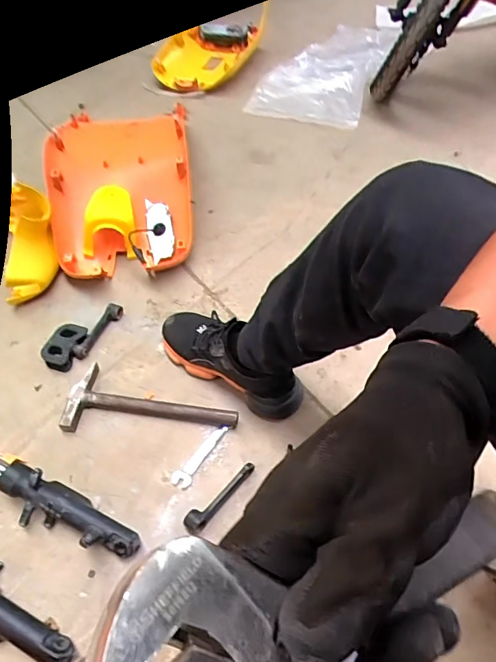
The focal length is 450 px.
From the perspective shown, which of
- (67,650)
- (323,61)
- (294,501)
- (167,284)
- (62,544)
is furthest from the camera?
(323,61)

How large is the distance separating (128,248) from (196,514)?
0.562 m

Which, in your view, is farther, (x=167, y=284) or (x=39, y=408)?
(x=167, y=284)

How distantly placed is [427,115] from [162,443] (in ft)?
3.951

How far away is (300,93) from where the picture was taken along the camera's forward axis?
1422mm

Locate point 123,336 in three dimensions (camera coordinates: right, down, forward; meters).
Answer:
(-0.238, 0.010, 0.863)

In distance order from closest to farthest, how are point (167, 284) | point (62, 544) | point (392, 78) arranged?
1. point (62, 544)
2. point (167, 284)
3. point (392, 78)

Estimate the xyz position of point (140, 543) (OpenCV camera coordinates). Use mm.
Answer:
(-144, 285, 608)

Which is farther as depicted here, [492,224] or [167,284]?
[167,284]

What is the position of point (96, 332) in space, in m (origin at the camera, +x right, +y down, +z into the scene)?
(-0.289, 0.002, 0.864)

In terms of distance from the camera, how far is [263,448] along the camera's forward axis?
696 mm

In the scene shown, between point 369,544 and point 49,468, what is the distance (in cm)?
66.4

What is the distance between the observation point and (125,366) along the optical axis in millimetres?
811

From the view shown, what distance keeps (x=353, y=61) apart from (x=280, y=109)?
1.439 ft

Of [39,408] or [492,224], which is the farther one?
[39,408]

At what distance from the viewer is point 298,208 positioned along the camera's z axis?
1100 mm

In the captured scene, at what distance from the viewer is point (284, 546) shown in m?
0.155

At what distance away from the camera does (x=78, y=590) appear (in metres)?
0.591

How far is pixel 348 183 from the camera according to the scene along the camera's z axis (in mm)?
1117

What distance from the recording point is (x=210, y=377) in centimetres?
76.7

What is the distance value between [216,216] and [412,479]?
3.270ft

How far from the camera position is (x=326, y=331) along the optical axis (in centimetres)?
49.4

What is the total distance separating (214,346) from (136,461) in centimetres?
21.4
